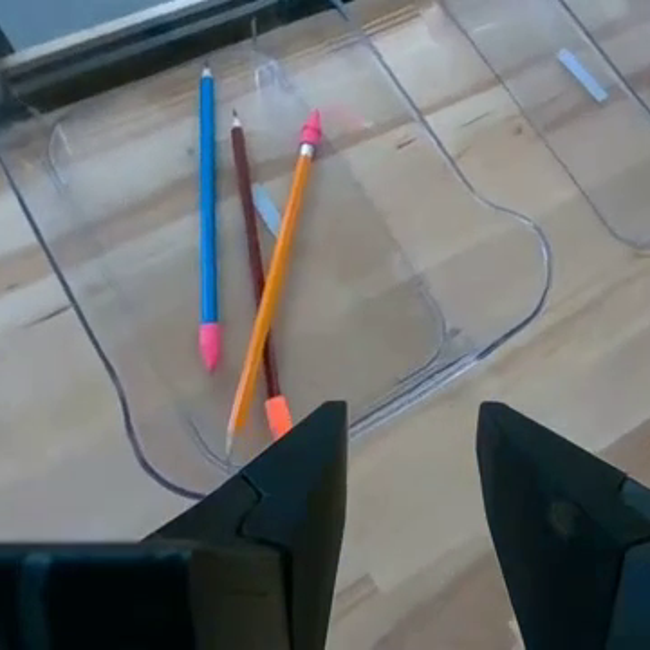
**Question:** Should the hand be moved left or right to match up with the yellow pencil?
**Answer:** Left

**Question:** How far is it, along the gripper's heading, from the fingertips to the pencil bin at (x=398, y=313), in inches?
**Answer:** About 8.5 in

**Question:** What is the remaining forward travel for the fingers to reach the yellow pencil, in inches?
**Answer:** About 10.3 in

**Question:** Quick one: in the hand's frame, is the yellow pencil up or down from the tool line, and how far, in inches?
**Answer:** 1.8 in up

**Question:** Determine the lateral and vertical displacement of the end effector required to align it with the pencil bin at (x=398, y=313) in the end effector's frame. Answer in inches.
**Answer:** 0.2 in right; 1.9 in down

